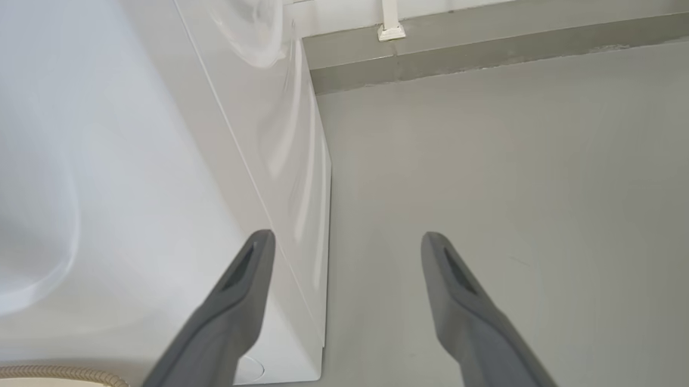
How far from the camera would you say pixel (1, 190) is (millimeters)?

around 233 mm

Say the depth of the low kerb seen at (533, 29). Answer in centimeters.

around 83.2 cm

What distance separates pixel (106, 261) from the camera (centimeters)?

around 24.9 cm

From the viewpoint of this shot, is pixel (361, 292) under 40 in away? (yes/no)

yes

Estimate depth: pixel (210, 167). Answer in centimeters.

around 20.8 cm

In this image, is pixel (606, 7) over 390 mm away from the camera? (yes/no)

yes

